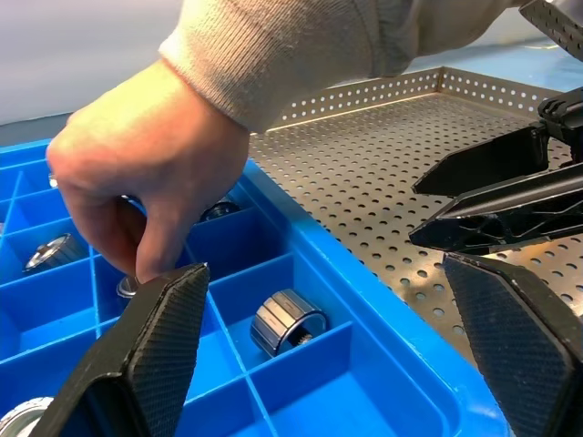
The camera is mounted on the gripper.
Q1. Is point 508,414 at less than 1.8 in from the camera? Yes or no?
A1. no

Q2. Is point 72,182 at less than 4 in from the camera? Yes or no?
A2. no

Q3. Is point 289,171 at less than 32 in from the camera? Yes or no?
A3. yes

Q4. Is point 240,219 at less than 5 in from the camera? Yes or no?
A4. no

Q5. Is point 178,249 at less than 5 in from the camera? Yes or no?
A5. no

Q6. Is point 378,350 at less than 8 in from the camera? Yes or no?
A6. yes

